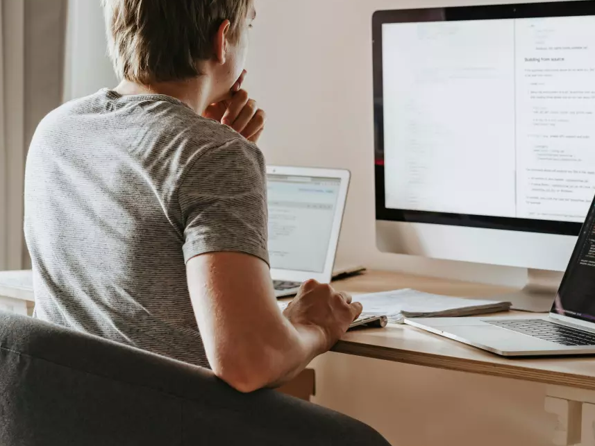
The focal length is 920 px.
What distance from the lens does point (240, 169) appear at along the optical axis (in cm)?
102

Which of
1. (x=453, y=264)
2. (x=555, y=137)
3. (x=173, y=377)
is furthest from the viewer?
(x=453, y=264)

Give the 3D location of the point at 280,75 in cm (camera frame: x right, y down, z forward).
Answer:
(-4, -36, 222)

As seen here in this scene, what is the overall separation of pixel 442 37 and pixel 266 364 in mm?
910

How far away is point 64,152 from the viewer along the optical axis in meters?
1.13

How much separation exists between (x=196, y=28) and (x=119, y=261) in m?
0.34

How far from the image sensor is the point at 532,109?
1534mm

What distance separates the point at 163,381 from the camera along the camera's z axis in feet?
2.75

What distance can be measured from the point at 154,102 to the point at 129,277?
0.73ft

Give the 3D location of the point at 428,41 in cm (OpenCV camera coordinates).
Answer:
(24, -33, 166)

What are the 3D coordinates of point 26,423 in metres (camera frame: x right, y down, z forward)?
(-0.25, 0.19, 0.86)

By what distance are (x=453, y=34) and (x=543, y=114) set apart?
0.23 m

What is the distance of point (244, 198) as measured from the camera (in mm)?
1000

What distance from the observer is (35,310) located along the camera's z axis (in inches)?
47.4

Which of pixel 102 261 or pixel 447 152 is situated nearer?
pixel 102 261

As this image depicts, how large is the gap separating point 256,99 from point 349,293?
0.75 m

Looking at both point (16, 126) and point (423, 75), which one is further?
point (16, 126)

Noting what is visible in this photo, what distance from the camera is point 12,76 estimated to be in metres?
2.18

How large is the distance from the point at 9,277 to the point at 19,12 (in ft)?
2.37

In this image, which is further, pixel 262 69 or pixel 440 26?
pixel 262 69

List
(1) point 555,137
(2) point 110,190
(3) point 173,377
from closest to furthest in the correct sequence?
(3) point 173,377 < (2) point 110,190 < (1) point 555,137

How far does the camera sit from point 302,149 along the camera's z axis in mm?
2195

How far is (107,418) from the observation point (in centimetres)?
84
